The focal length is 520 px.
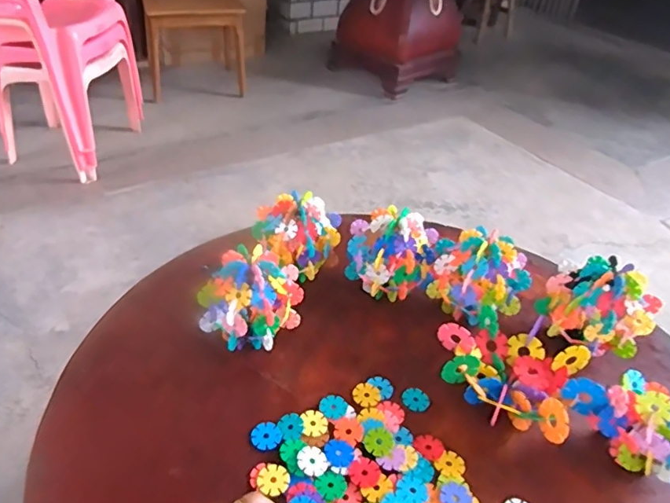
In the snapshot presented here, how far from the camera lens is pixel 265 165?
1.950m

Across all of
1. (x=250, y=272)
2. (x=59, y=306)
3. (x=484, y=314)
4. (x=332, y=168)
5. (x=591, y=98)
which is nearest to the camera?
(x=250, y=272)

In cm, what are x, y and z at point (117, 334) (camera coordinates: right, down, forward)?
(-27.7, 10.5, 62.9)

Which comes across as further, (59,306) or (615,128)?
(615,128)

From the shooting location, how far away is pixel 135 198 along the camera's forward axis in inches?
67.92

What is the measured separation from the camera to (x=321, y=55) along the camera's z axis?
2766mm

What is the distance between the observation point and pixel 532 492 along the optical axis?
0.544m

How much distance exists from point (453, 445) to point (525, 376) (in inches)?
4.80

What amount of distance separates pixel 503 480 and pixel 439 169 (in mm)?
1604

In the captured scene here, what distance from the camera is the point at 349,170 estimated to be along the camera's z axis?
201.4cm

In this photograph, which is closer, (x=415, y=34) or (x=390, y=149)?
(x=390, y=149)

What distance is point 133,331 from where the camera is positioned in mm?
637

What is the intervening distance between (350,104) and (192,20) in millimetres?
776

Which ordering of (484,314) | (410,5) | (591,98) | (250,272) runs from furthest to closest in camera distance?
(591,98)
(410,5)
(484,314)
(250,272)

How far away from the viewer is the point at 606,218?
1929 millimetres

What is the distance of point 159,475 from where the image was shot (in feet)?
1.670

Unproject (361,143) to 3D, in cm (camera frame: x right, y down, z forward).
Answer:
(9.7, -43.7, 213.7)

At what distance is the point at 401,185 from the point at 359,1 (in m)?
1.025

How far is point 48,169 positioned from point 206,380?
1560mm

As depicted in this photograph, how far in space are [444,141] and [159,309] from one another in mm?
1723

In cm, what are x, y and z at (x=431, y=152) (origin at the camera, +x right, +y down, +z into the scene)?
(37.1, -39.4, 212.2)

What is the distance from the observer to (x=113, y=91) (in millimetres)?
2080

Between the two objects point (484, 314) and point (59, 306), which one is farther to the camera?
point (59, 306)
